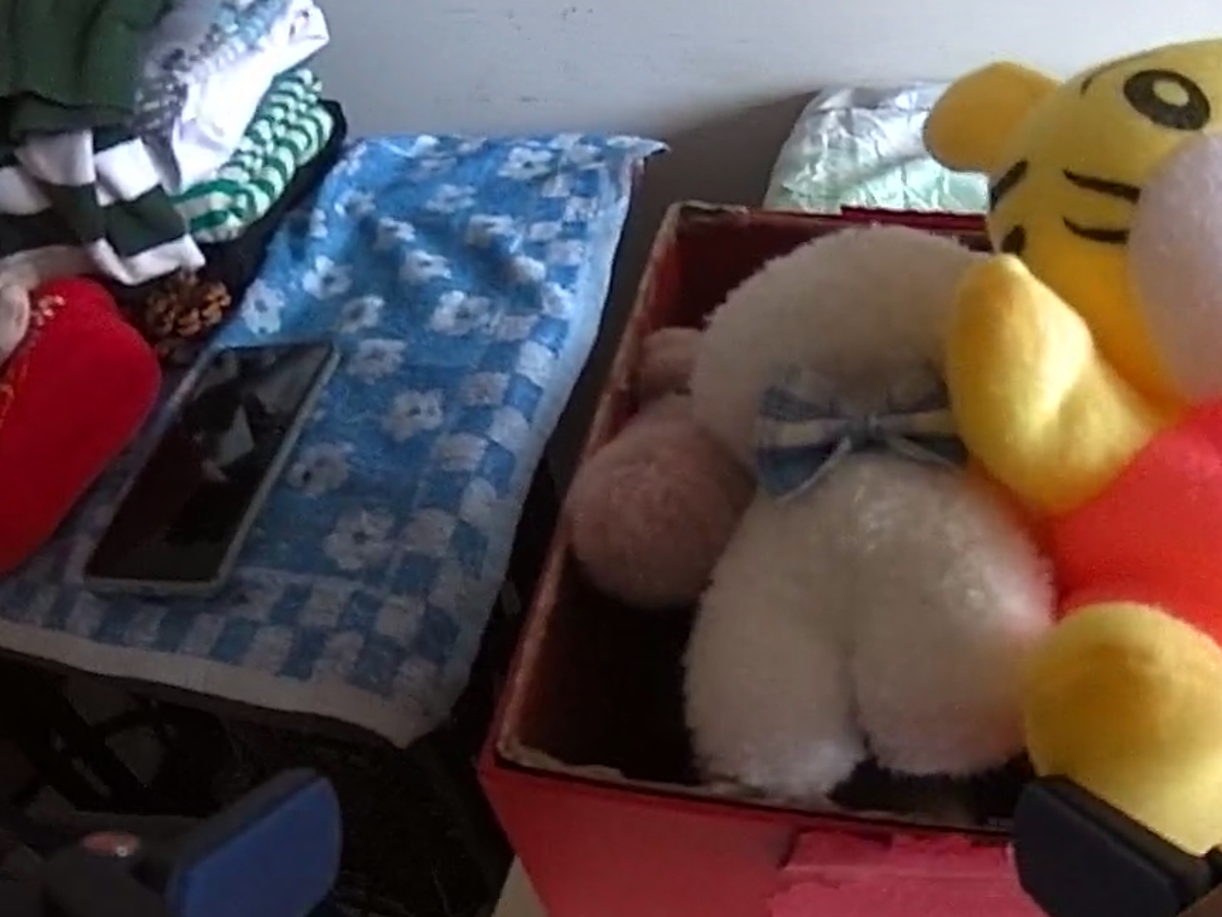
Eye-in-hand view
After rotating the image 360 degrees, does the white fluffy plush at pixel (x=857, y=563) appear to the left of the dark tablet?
no
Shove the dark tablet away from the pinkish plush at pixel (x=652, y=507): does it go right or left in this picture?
left
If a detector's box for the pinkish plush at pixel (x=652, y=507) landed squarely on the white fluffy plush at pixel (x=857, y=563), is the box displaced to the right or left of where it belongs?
right
